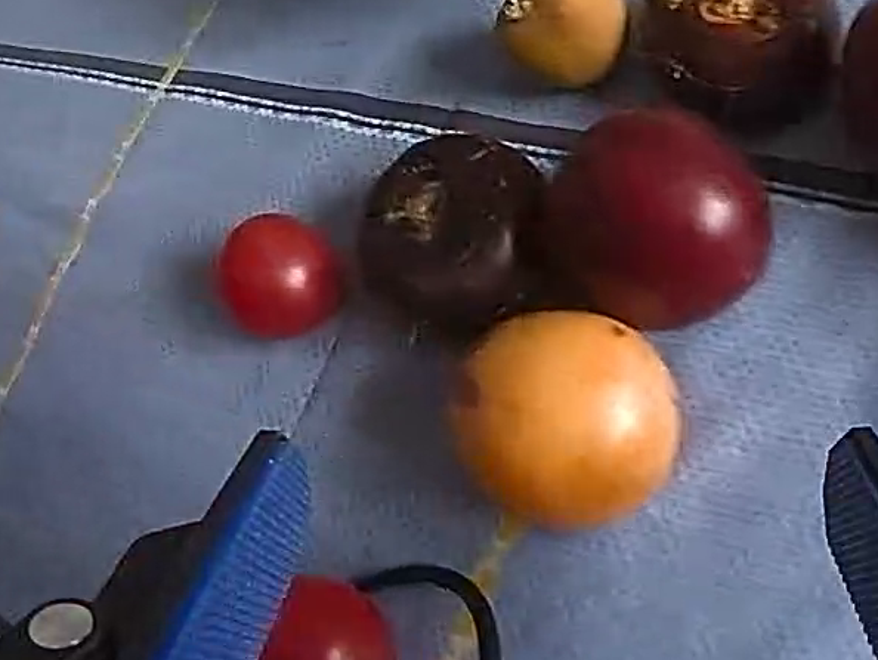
**How far apart are the yellow-orange fruit at (566, 419) and the red tomato at (322, 656) in real space, point to point?
1) 24.9 cm
2) 15.5 cm
3) 9.7 cm
4) 6.1 cm**
4

**Not the length, the width: how wide is the yellow-orange fruit?
1) 2.2 cm
2) 3.9 cm
3) 7.2 cm**
2

**How much distance separates the camera from the yellow-orange fruit?
1) 14.2 cm
2) 8.0 cm
3) 25.3 cm**
1

**If I'm looking through this camera, how far away is the red tomato?
1) 7.7 cm
2) 14.0 cm**
2

